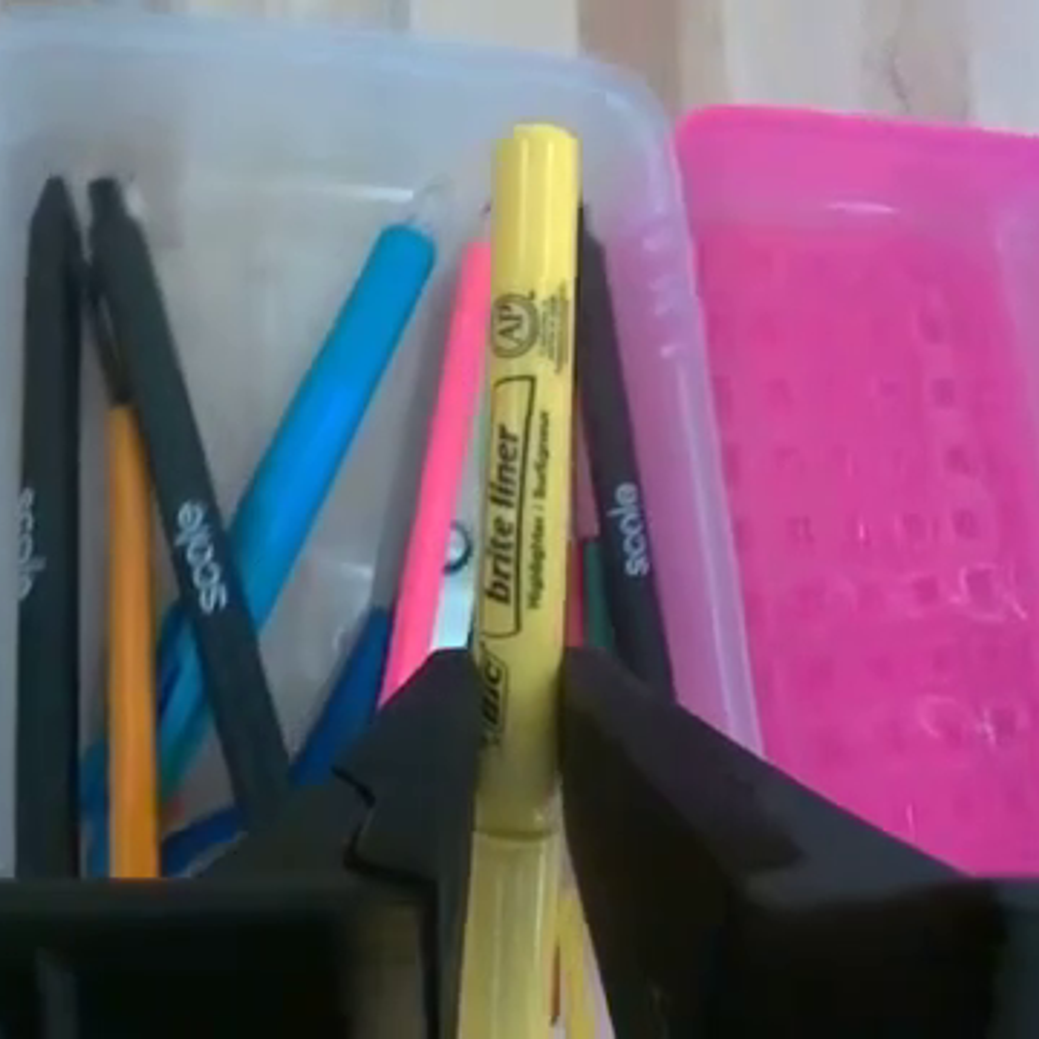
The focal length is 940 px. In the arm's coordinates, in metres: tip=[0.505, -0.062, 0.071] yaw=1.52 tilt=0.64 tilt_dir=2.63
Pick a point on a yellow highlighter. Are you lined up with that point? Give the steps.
Yellow highlighter: pixel (515, 434)
Spot straight below the gripper: (514, 684)
Offset right in the image ≈ -0.006 m
Offset up in the image ≈ 0.026 m
Image right, in the arm's axes = (cos(yaw), sin(yaw)) = (cos(1.52), sin(1.52)) = (0.051, 0.999)
Image up, in the arm's axes = (-sin(yaw), cos(yaw)) = (-0.999, 0.051)
Move = offset right · image right + offset up · image up = -0.006 · (0.051, 0.999) + 0.026 · (-0.999, 0.051) = (-0.026, -0.005) m
Goal = tip + move = (0.505, -0.062) + (-0.026, -0.005) = (0.479, -0.067) m
Length of the move = √((-0.026)² + (-0.005)²) = 0.026 m
Lined up (within 0.02 m)? 0.026 ≥ 0.02, so no
